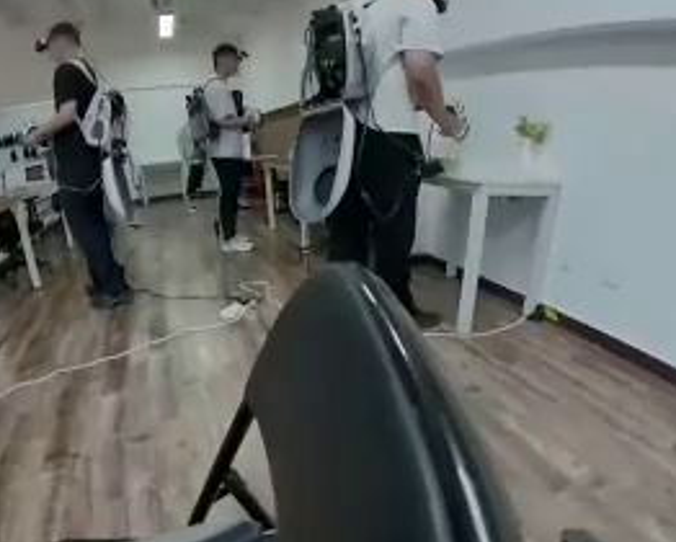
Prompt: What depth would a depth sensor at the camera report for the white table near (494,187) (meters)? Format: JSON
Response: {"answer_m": 1.64}

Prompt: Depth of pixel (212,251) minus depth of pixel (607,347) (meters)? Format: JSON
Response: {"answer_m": 2.00}

